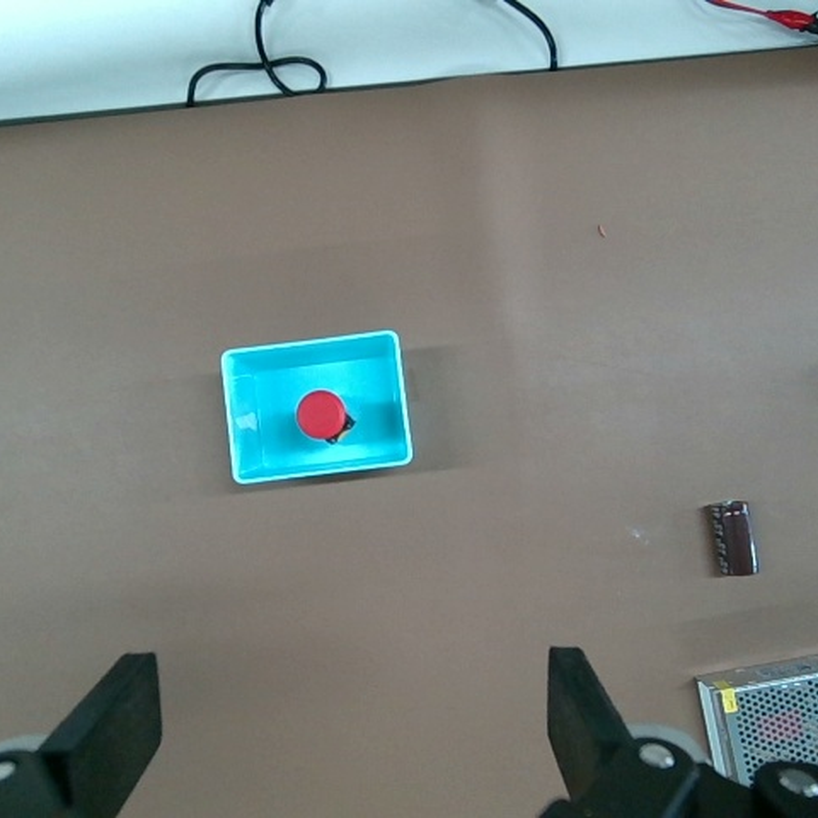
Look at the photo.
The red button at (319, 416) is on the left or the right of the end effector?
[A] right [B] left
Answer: [B] left
